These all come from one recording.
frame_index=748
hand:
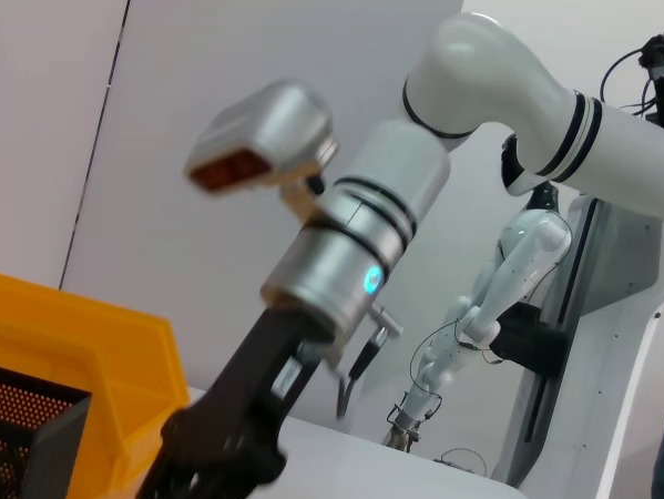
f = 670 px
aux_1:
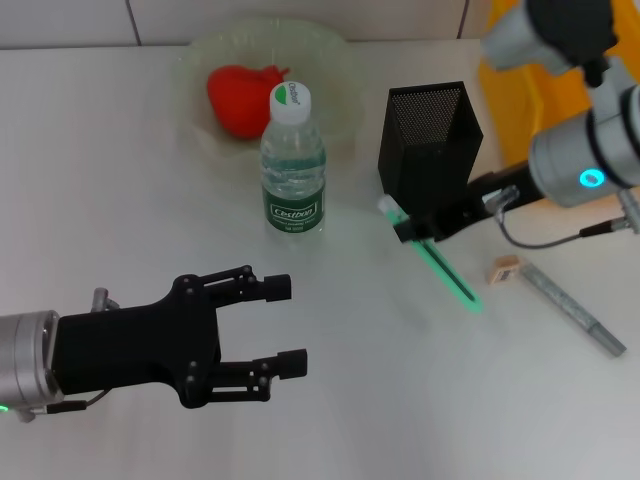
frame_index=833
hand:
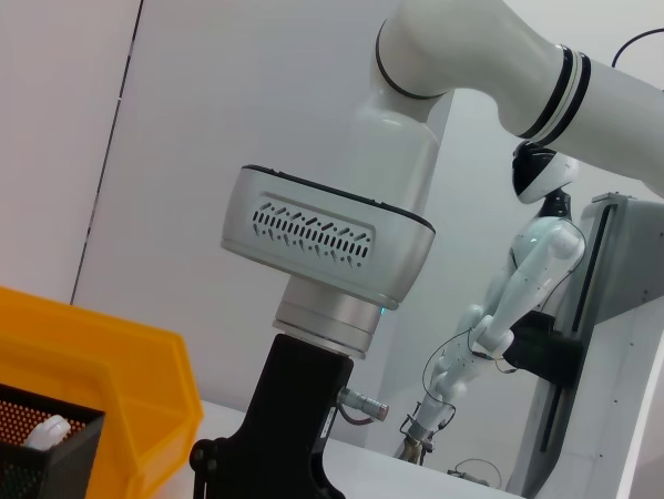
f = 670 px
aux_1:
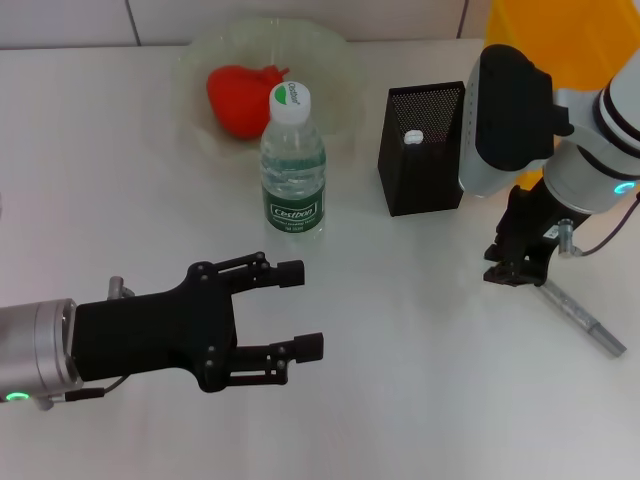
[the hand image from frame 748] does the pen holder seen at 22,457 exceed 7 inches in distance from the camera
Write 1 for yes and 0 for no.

1

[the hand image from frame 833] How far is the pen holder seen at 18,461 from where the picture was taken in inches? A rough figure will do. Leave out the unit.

12

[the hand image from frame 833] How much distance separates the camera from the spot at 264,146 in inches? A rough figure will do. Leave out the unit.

33

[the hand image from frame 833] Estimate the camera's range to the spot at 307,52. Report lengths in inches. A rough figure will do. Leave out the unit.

33

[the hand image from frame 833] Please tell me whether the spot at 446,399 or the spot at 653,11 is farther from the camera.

spot at 653,11

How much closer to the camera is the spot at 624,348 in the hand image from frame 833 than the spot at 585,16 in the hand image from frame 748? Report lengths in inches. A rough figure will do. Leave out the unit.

18

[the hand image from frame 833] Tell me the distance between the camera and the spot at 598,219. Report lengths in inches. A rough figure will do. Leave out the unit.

78

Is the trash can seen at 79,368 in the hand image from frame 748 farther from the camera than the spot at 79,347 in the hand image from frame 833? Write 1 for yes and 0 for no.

0

